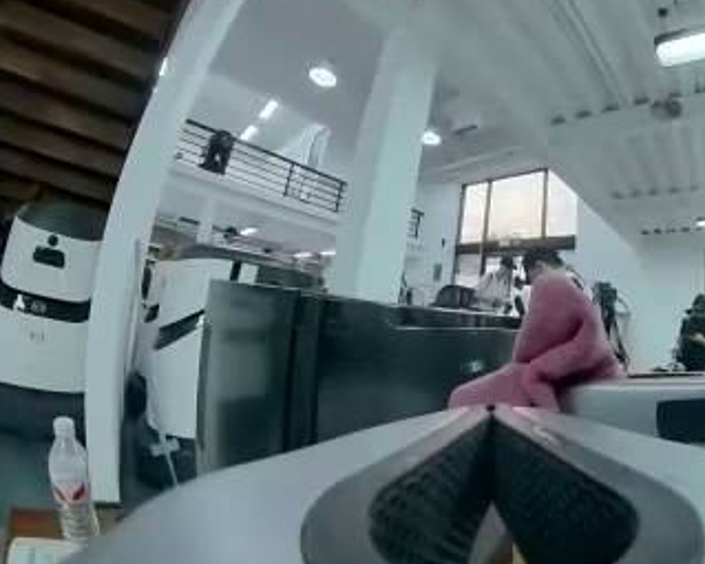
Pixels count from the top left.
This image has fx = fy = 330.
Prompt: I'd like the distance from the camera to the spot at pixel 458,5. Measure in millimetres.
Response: ~1504 millimetres

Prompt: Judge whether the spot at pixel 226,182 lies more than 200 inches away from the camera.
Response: yes

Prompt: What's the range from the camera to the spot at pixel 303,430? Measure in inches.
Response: ~12.0 inches

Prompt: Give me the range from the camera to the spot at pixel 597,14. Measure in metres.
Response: ~1.141 metres

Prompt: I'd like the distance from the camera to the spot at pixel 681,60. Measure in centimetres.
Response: ~86.7 centimetres

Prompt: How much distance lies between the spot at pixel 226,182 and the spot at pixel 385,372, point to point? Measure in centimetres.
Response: ~706.3 centimetres

